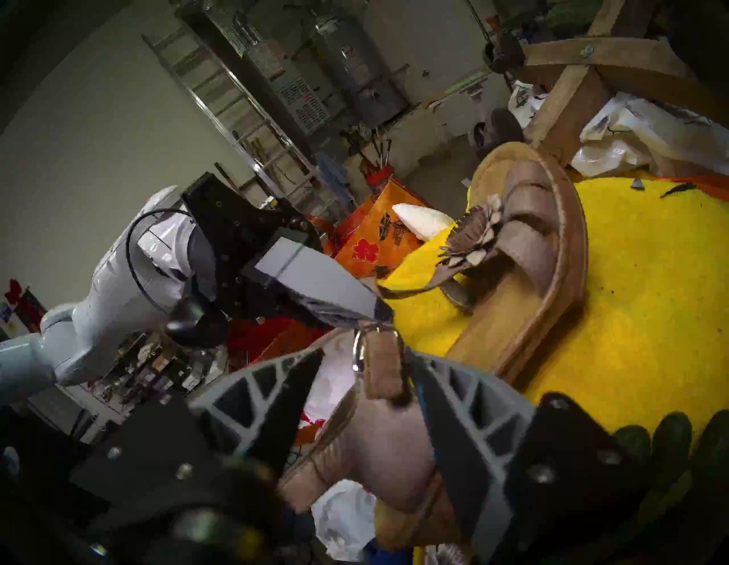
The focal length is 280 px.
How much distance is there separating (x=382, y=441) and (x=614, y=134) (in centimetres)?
30.4

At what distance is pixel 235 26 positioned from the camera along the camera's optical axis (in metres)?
2.352

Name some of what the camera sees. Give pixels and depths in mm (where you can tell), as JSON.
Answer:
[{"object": "tan sandal", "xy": [525, 283]}, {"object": "buckle", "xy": [357, 350]}, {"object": "yellow cloth", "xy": [647, 299]}, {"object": "buckled ankle strap", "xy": [385, 366], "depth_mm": 112}]

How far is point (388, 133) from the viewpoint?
10.122 feet

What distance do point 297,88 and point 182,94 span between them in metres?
1.151

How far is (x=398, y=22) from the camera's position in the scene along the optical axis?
253.5 cm

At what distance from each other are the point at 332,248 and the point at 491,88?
8.415 feet

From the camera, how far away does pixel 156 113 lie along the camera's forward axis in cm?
217.4

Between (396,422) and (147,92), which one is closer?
(396,422)

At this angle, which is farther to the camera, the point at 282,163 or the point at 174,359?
the point at 282,163

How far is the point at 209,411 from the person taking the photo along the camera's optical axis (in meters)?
0.067

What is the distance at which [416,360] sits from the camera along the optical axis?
0.335ft

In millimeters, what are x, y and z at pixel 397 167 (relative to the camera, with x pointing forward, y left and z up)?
(3196, -432, 1266)

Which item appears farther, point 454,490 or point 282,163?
point 282,163

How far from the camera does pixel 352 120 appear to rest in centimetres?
333.7

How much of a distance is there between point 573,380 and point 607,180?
0.627ft

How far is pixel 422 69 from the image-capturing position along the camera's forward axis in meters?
2.840

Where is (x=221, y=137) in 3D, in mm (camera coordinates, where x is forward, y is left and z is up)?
(2469, 1327, 1317)
